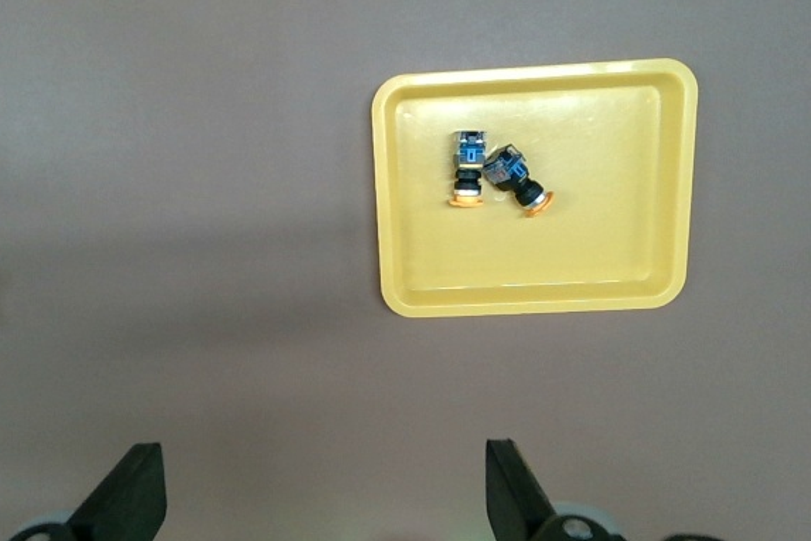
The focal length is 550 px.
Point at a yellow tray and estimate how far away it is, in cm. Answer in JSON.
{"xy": [602, 132], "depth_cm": 59.0}
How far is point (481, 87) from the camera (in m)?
0.577
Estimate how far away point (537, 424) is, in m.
0.665
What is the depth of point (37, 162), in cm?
63.5
